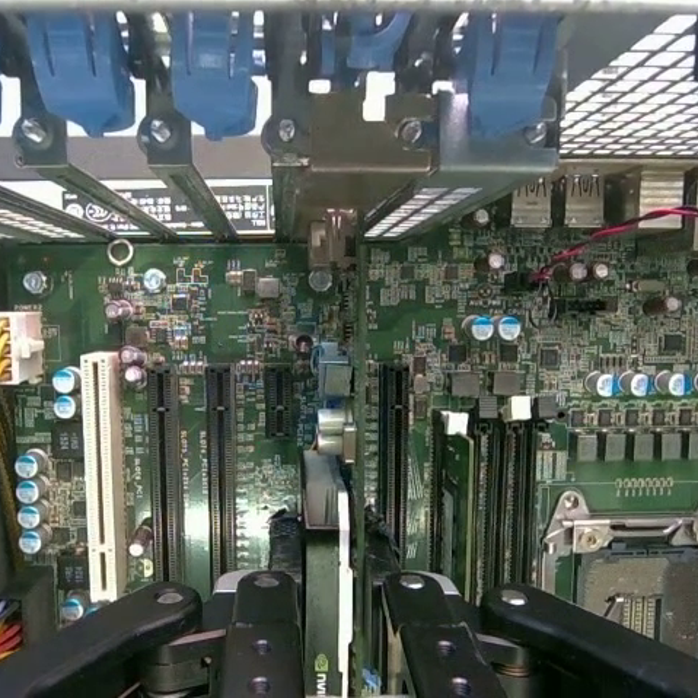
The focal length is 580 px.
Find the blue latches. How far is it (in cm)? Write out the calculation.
Position in the image: (212, 72)
Endpoints: (170, 77), (250, 71)
Apparent span = √((250 - 170)² + (77 - 71)²) = 80 px
Real span ≈ 1.1 cm
Distance from the camera = focal length · real span / apparent span = 580 · 1.1 / 80 = 8.0 cm
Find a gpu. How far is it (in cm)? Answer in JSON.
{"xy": [328, 503], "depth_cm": 13.7}
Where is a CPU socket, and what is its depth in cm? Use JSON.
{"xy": [647, 574], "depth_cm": 21.3}
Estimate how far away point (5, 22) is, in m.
0.082
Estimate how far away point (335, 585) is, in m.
0.129
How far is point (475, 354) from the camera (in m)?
0.206
